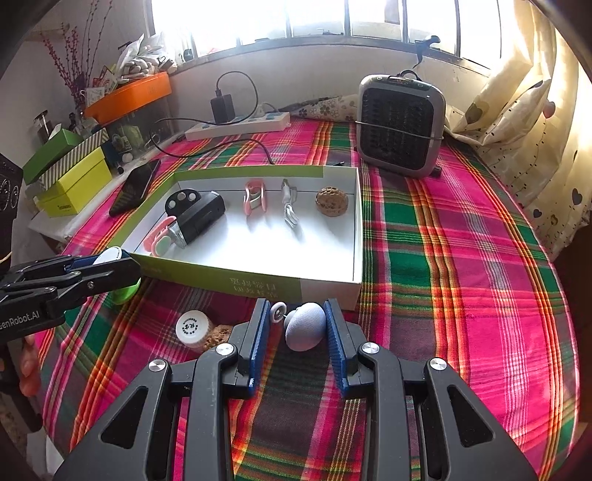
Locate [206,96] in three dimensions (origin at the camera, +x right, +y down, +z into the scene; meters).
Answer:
(-0.249, -0.432, 0.506)

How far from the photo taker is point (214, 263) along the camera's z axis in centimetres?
19.7

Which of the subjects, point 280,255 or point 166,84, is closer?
point 280,255

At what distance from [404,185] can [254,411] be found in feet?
0.939

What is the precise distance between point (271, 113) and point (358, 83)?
22.9cm

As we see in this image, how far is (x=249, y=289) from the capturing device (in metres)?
0.158

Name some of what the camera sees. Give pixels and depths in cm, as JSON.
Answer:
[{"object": "power strip", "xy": [241, 125], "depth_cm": 43.3}, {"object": "white-capped bottle", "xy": [192, 329], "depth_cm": 13.8}, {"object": "small heater", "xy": [400, 123], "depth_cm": 22.7}, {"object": "small wheel", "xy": [279, 312], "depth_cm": 12.5}]

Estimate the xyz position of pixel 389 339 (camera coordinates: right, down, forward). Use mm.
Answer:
(65, 63, 138)

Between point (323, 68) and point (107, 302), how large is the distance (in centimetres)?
59.7

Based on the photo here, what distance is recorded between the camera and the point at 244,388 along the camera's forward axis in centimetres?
6.5

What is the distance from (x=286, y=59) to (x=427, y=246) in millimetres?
525

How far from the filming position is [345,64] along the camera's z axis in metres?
0.392

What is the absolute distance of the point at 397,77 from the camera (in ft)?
0.659

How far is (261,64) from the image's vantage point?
42.8cm

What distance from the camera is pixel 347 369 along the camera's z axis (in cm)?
7.1

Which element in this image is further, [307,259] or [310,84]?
[310,84]

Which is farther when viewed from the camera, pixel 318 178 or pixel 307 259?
pixel 318 178

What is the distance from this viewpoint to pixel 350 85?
42.5 cm
